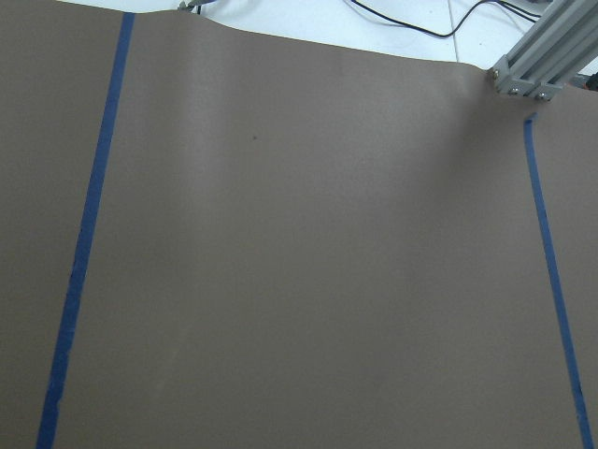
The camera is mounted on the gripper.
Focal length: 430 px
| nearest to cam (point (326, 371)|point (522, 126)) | point (326, 371) |
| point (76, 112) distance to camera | 34.9 centimetres |
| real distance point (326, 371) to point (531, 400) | 16.8 centimetres |
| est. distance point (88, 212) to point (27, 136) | 8.0 centimetres |
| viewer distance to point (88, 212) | 32.4 centimetres |
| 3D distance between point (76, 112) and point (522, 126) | 41.9 centimetres |
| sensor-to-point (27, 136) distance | 33.5 centimetres |
